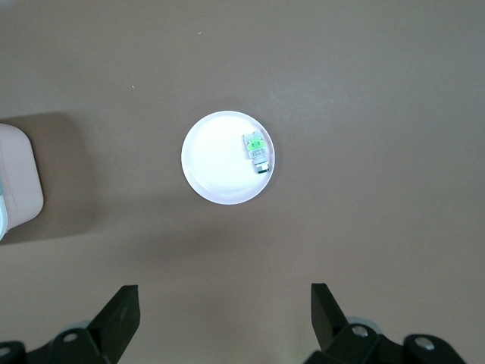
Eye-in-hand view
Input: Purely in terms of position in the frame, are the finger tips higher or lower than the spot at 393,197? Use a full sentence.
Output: In the frame, the finger tips appear lower than the spot at 393,197.
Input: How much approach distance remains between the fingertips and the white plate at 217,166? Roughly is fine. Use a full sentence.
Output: The approach depth from the fingertips to the white plate at 217,166 is about 17 inches.
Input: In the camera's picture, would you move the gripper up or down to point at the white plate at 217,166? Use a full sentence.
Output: In the wrist camera image, pointing straight at the white plate at 217,166 requires the gripper to move up.
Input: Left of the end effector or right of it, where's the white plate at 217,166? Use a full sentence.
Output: The side of the gripper that the white plate at 217,166 is on is the left.
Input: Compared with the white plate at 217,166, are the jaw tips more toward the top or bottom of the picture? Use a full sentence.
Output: The jaw tips are nearer the bottom of the picture than the white plate at 217,166.
